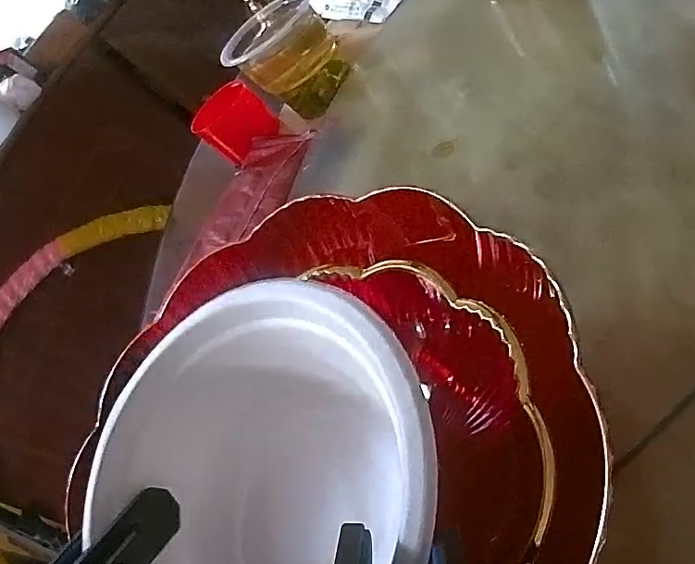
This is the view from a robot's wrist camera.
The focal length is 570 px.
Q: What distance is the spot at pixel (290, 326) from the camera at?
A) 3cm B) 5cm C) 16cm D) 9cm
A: C) 16cm
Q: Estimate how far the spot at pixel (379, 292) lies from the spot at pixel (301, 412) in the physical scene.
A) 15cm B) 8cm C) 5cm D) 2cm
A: C) 5cm
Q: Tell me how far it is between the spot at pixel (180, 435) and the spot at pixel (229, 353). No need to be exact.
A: 3cm.
